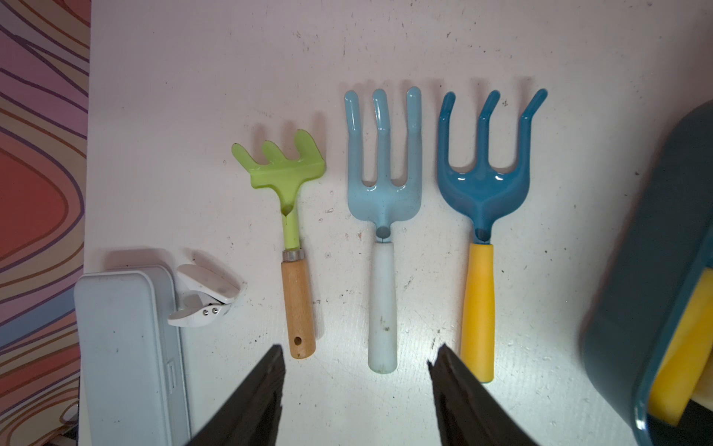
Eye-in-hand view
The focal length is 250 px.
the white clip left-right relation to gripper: left
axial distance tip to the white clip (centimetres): 11.1
